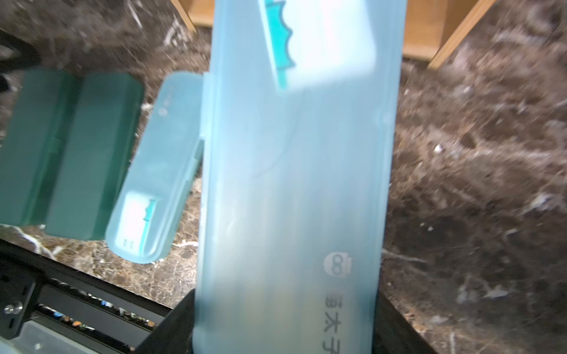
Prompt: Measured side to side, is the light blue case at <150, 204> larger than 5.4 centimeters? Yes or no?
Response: yes

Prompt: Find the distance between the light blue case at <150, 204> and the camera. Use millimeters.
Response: About 221 millimeters.

